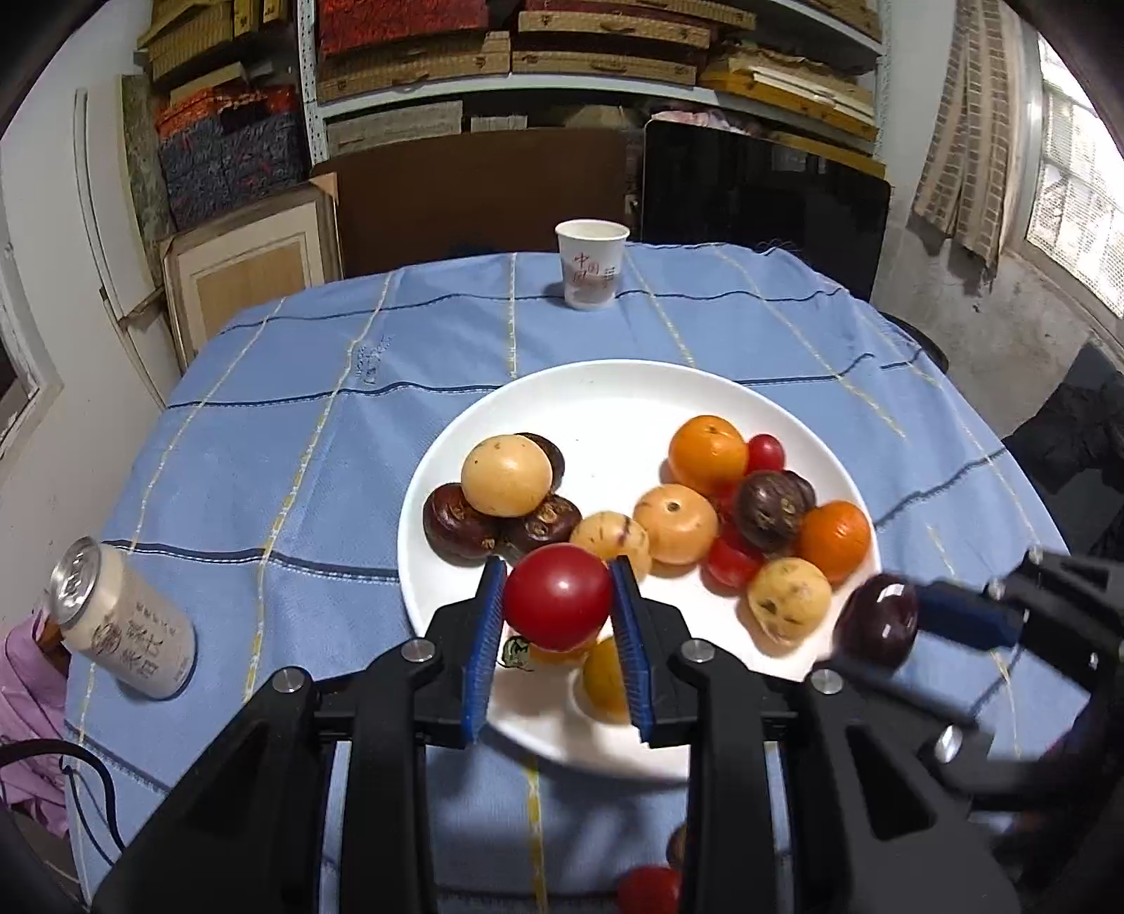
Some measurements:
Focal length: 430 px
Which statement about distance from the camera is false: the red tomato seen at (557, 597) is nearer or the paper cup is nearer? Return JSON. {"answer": "the paper cup is nearer"}
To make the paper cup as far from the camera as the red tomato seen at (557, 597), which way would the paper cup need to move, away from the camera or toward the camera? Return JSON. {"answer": "toward the camera"}
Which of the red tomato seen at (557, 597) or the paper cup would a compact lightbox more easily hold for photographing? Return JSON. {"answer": "the red tomato"}
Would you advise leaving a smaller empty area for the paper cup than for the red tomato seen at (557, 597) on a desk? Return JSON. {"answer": "no"}
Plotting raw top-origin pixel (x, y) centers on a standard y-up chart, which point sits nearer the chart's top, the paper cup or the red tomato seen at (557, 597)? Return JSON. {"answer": "the red tomato"}
